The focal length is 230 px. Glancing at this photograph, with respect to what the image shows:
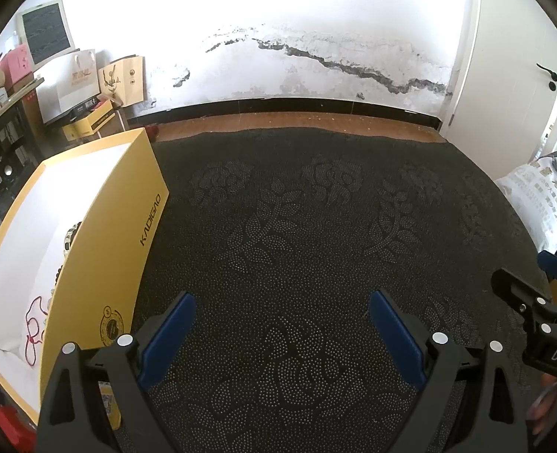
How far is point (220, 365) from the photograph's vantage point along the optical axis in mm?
166

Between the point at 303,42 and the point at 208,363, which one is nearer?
the point at 208,363

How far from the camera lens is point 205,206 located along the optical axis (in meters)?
0.279

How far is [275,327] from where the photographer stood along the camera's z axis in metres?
0.189

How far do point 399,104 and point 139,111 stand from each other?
191.9 centimetres

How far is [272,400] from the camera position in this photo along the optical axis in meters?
0.148

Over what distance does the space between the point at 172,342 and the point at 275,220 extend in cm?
19.7

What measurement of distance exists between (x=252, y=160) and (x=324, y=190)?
12.0 cm

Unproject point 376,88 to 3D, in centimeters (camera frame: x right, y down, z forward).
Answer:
(68.5, -96.8, 126.8)

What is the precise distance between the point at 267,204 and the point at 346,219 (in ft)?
0.321

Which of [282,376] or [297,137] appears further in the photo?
[297,137]

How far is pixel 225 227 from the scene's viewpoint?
0.259 meters

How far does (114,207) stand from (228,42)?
4.583ft

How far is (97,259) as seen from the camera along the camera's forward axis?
14.0cm

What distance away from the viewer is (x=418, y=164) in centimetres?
35.1

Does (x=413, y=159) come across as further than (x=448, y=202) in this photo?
Yes

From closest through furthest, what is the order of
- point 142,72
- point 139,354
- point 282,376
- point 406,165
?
point 139,354, point 282,376, point 406,165, point 142,72

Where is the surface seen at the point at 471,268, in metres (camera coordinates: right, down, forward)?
(0.257, 0.055, 0.218)

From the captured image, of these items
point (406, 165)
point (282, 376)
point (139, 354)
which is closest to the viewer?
point (139, 354)

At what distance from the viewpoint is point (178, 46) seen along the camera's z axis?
3.218ft

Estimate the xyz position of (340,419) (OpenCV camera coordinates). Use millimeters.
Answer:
(52, 161, 134)

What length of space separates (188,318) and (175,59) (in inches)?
62.24

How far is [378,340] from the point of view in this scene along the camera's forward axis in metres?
0.178
